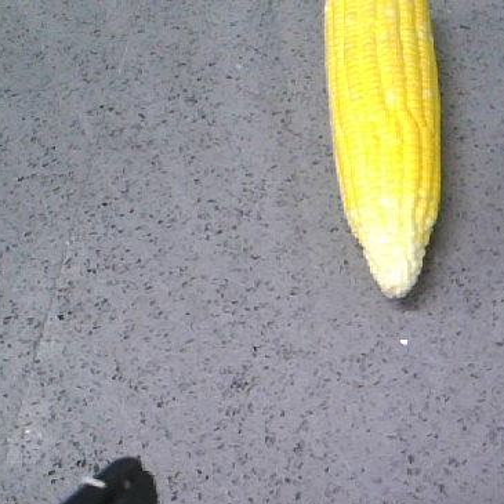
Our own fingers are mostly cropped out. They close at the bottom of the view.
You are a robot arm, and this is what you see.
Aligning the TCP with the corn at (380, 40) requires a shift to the right.
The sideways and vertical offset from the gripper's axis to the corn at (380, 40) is 0.4 in right and 3.1 in up.
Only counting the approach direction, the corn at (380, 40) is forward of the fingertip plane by 8.8 in.
